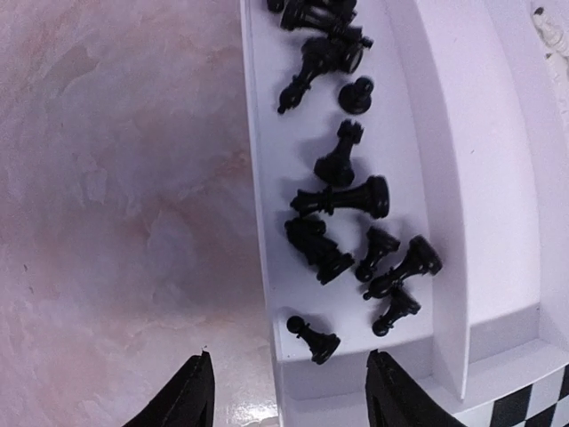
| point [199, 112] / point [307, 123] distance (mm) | 52 |
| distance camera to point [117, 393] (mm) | 137 |
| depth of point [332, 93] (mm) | 142 |
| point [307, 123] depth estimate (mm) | 141 |
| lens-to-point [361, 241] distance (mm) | 141 |
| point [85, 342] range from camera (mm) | 137 |
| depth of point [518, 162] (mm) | 145 |
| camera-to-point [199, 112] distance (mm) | 143 |
